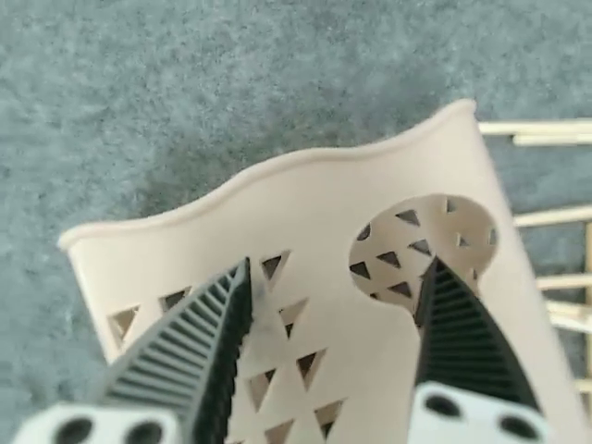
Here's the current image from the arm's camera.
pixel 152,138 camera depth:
19.1 cm
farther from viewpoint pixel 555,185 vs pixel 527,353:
pixel 555,185
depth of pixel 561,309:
18.1 cm
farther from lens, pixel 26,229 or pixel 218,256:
pixel 26,229
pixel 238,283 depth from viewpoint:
12.0 cm
